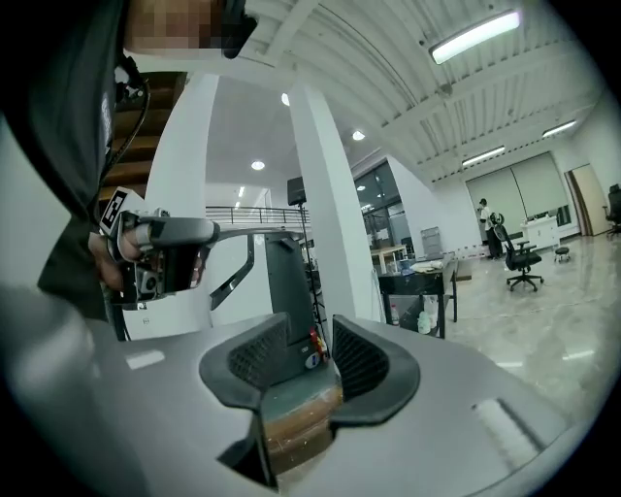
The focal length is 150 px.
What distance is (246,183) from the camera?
647.3 centimetres

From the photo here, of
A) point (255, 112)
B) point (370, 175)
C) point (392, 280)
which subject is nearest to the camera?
point (392, 280)

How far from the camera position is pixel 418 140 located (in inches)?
83.33

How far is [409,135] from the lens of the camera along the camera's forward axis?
200.4 centimetres

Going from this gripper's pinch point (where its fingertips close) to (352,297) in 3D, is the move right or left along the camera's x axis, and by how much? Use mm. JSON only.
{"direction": "right", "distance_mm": 203}

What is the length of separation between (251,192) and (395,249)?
260.44 inches

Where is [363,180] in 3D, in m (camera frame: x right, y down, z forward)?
(2.707, -3.273, 6.982)

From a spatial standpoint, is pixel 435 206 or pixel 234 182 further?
pixel 234 182

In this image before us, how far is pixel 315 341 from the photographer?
91.2cm

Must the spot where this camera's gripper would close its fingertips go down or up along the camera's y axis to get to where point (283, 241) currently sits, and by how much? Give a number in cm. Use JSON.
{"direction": "up", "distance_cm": 6.8}

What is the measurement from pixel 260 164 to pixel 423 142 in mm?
5571

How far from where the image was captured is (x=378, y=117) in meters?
1.66

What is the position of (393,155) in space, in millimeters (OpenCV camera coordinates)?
(1551, -1648, 2300)

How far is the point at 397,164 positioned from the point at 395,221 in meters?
2.42

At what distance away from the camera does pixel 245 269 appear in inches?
32.17

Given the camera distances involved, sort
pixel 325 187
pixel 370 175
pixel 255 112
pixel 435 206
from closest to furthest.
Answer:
pixel 325 187 → pixel 255 112 → pixel 435 206 → pixel 370 175

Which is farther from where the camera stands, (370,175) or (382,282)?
(370,175)

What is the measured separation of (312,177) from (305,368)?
4.102 feet

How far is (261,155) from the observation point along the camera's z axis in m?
5.09

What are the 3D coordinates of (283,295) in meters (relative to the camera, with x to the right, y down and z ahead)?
(-0.174, 0.335, 0.899)

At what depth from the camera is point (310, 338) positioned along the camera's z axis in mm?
907

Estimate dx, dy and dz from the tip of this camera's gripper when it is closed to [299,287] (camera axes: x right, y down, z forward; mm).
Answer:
(-73, 253, 875)

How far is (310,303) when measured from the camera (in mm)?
1004

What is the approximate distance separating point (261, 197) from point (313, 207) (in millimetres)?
6923

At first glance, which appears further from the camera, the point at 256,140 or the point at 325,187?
the point at 256,140

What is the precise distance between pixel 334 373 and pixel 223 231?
3.852ft

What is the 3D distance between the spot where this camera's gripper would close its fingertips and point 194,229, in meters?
0.15
